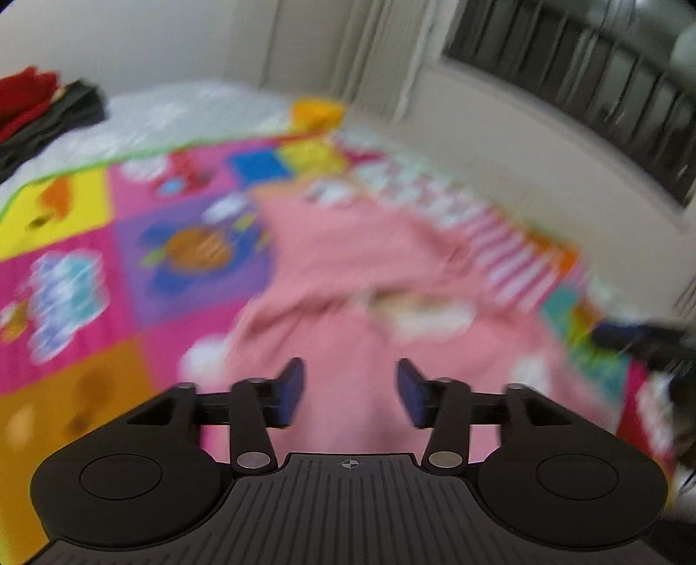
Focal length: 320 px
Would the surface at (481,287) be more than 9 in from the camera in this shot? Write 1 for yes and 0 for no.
1
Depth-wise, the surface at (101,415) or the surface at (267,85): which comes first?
The surface at (101,415) is the nearer one.
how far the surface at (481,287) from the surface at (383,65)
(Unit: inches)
Roughly 56.4 in.
